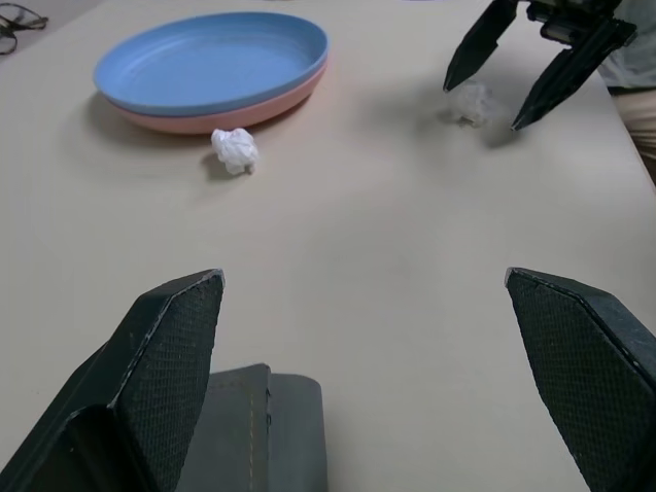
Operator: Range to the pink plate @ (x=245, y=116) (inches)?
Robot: Its depth is about 11.2in.
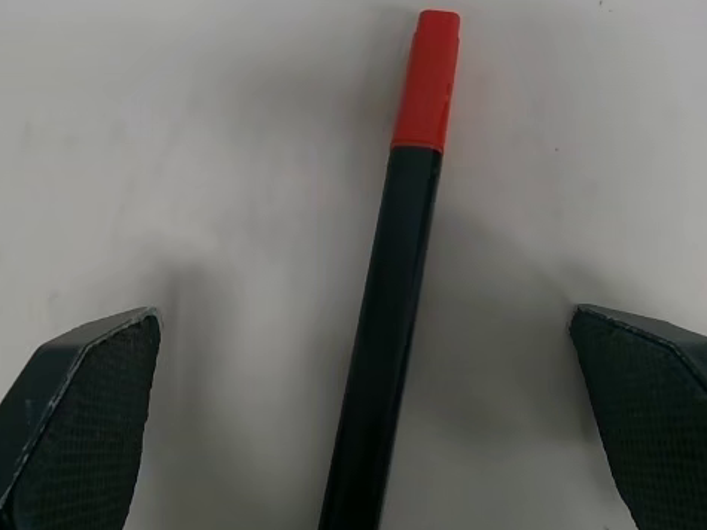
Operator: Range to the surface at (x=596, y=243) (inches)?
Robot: Its depth is about 4.3in.
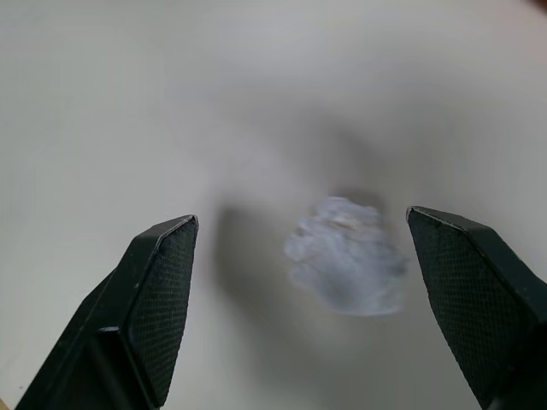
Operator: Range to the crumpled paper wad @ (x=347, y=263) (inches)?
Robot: Its depth is about 4.4in.
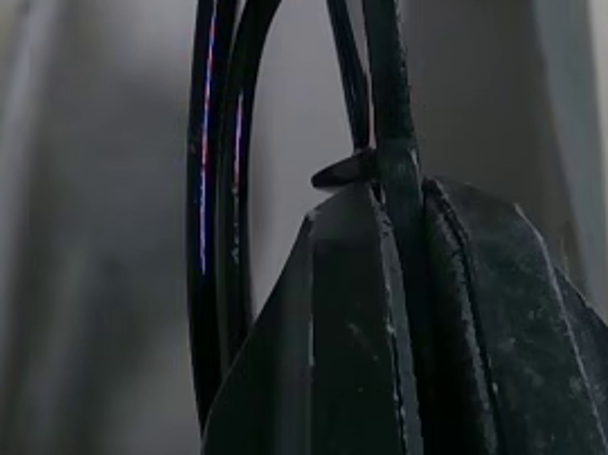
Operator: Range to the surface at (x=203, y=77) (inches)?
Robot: Its depth is about 4.4in.
